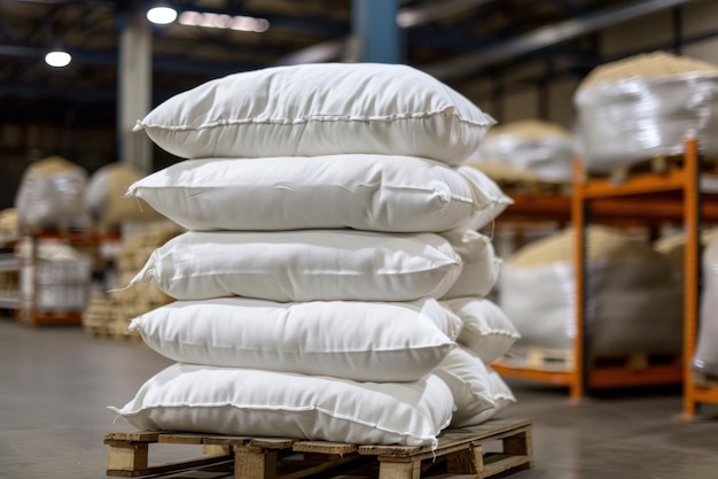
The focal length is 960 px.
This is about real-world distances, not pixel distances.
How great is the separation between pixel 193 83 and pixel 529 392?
1618 centimetres

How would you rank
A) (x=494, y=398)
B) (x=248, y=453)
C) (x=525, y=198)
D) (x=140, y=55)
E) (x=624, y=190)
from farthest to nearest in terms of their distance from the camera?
(x=140, y=55) → (x=525, y=198) → (x=624, y=190) → (x=494, y=398) → (x=248, y=453)

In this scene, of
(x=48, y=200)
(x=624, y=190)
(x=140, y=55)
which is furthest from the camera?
(x=140, y=55)

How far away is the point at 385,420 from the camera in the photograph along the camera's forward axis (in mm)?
2982

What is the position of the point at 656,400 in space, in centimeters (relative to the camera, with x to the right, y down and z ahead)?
(188, 101, 607)

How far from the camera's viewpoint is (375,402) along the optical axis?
3002 millimetres

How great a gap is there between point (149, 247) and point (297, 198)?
25.0ft

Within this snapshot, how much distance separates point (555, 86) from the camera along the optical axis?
19328 millimetres

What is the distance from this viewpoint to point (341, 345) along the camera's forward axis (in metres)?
3.06

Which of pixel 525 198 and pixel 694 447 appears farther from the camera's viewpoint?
pixel 525 198

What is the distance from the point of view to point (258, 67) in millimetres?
20500

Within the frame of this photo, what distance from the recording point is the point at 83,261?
1404 cm

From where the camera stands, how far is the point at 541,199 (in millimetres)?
7395

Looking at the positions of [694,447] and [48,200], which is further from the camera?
[48,200]

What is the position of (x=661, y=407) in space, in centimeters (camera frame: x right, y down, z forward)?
(181, 100, 574)

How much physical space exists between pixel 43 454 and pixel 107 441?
0.73 meters

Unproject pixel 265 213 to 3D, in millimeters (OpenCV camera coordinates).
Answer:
(-320, -90, 3285)

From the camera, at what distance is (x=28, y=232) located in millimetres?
13086

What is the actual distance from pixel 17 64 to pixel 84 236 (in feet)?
9.03

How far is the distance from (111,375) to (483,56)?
436 inches

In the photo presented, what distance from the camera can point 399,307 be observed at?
10.2 feet

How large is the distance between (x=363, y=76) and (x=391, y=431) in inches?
47.6

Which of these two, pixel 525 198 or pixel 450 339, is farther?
pixel 525 198
